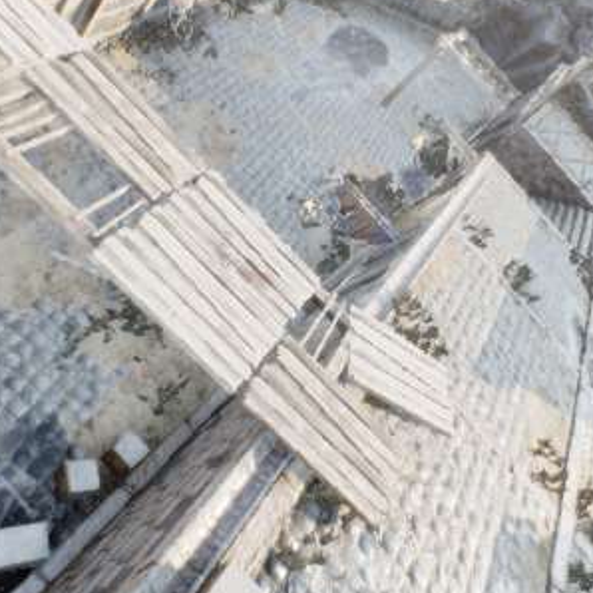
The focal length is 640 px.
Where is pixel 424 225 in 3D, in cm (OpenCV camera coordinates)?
(257, -143, 1239)

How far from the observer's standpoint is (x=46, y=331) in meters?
9.77

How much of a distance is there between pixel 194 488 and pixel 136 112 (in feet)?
15.1

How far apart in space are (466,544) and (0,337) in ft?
22.5

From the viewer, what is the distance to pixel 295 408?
7016 millimetres

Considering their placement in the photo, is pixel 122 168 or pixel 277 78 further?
pixel 277 78

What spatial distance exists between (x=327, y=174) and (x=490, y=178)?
4369 mm

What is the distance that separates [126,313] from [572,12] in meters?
30.2

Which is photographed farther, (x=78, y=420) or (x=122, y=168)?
(x=78, y=420)

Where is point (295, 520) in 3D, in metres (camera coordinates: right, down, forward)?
(0.02, 2.24, 6.59)

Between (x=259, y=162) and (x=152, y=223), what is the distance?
8718 mm

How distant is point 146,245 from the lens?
6.96 m

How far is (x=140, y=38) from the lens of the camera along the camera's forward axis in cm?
1479

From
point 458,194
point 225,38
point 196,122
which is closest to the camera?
point 458,194

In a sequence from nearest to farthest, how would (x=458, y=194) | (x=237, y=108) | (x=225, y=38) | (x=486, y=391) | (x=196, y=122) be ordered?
1. (x=486, y=391)
2. (x=458, y=194)
3. (x=196, y=122)
4. (x=237, y=108)
5. (x=225, y=38)

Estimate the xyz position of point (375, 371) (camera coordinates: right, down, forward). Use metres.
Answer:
(1.04, 0.94, 8.24)

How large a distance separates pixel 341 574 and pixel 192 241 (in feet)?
12.6

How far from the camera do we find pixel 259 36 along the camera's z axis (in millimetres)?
18981

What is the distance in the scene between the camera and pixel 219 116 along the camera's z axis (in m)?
15.5

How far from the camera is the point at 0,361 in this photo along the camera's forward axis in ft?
30.0

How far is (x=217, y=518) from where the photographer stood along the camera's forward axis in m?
6.07

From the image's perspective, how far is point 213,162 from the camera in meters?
14.4

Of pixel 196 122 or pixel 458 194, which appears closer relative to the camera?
pixel 458 194
